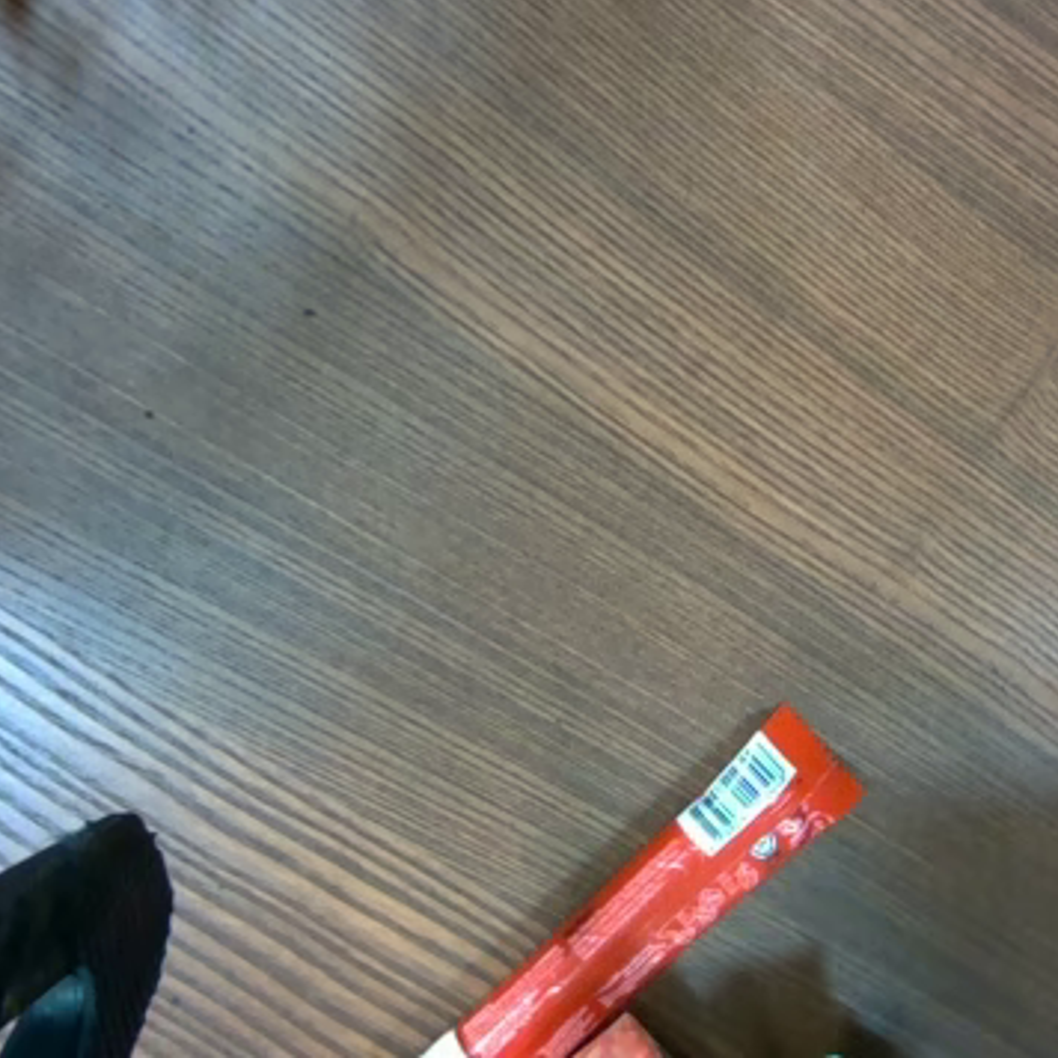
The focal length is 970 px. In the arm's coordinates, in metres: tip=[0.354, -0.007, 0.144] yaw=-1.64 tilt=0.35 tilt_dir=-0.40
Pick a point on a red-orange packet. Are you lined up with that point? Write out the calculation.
Red-orange packet: pixel (783, 792)
Where the gripper would land: (581, 580)
Offset right in the image ≈ 0.053 m
Offset up in the image ≈ -0.057 m
Image right, in the arm's axes = (cos(yaw), sin(yaw)) = (cos(-1.64), sin(-1.64)) = (-0.069, -0.998)
Image up, in the arm's axes = (-sin(yaw), cos(yaw)) = (0.998, -0.069)
Move = offset right · image right + offset up · image up = 0.053 · (-0.069, -0.998) + (-0.057) · (0.998, -0.069) = (-0.061, -0.049) m
Goal = tip + move = (0.354, -0.007) + (-0.061, -0.049) = (0.293, -0.056) m
Length of the move = √((-0.061)² + (-0.049)²) = 0.078 m
Lined up (within 0.02 m)? 0.078 ≥ 0.02, so no
